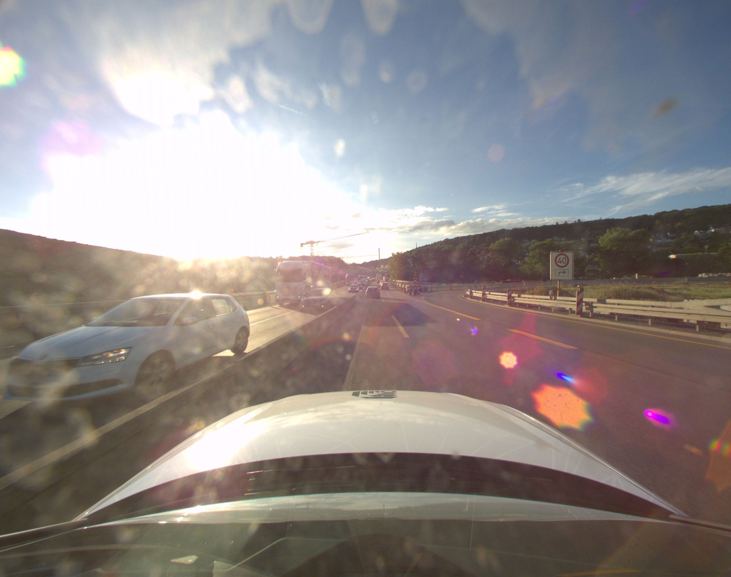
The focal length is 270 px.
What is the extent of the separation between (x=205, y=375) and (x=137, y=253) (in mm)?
30800

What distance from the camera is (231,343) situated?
6076 millimetres

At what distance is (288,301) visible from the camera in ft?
77.4

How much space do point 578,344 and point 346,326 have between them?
724 centimetres

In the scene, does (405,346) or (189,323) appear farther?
(405,346)

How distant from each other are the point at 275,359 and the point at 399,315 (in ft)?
34.3

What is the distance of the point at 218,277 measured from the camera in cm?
3478

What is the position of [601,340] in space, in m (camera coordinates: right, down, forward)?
(6.35, 1.45, 7.52)

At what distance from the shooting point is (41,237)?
18.2m

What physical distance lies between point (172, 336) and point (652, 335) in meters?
12.2

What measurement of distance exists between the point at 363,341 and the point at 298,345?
7.02 ft

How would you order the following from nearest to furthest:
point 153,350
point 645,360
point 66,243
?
1. point 153,350
2. point 645,360
3. point 66,243

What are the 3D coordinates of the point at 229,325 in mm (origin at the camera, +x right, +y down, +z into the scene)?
(-3115, 838, 6045)

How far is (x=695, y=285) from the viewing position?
53417mm

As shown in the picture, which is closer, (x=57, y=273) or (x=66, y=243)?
(x=57, y=273)

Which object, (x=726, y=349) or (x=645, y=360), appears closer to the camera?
(x=645, y=360)

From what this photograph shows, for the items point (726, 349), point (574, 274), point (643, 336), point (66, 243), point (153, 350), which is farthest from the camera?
point (66, 243)

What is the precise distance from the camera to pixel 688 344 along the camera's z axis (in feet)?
22.5

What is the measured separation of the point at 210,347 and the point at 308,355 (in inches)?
77.7

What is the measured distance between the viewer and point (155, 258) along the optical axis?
27.4 m

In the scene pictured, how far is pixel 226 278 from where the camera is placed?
3592cm

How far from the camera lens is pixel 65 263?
56.2 ft

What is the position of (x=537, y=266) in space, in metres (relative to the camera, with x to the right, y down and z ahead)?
(9.60, -1.14, 15.70)
